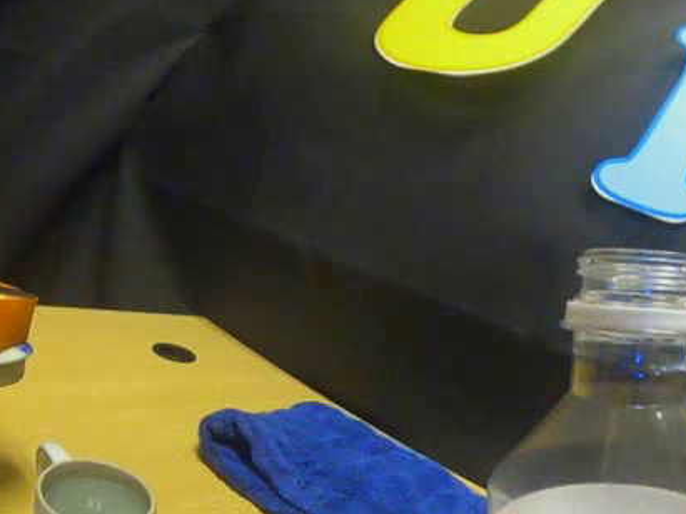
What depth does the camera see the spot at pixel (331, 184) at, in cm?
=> 71 cm
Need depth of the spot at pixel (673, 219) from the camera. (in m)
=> 0.45 m
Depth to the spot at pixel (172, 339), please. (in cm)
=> 75 cm
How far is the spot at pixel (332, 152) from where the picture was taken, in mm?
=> 722 mm
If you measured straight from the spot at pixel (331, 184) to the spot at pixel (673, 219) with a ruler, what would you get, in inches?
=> 17 in
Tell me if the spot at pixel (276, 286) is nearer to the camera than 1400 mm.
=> Yes
